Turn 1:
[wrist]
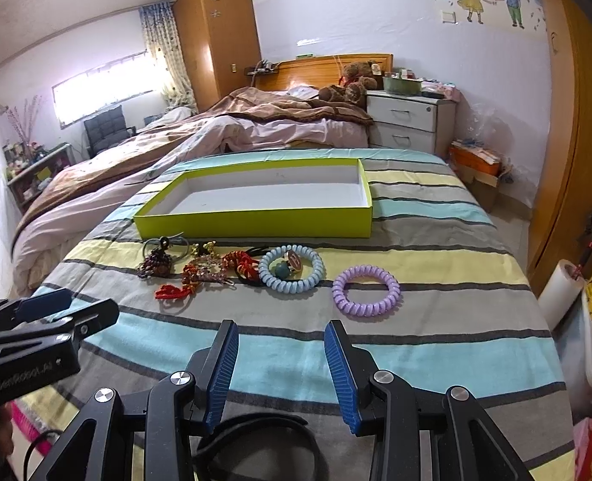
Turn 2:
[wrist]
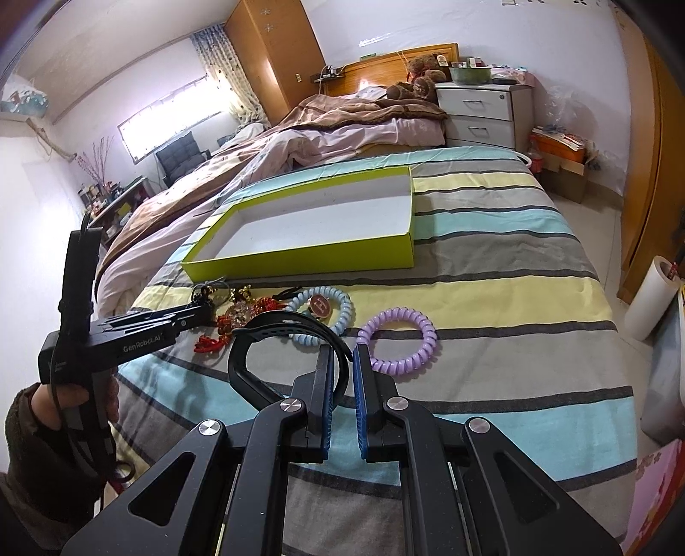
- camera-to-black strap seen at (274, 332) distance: 5.4 in
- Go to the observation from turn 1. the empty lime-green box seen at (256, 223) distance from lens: 10.2 in
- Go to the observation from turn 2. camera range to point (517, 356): 5.2 in
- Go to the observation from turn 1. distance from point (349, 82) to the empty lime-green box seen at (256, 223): 61.3 in
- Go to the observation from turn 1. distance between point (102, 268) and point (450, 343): 14.2 in
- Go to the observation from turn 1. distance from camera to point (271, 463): 3.9 in
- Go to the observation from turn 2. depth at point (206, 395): 7.1 in
